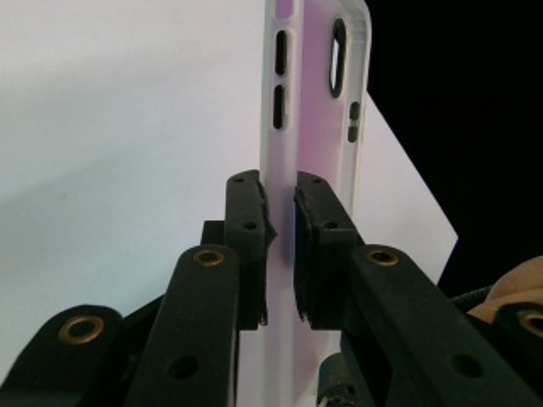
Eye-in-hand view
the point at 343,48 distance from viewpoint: 0.152 m
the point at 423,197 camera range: 0.491 m
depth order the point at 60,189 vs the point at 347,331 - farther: the point at 60,189
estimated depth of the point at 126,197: 0.210 m
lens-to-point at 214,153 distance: 0.268 m
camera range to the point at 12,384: 0.047 m
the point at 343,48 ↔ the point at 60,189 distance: 0.155 m
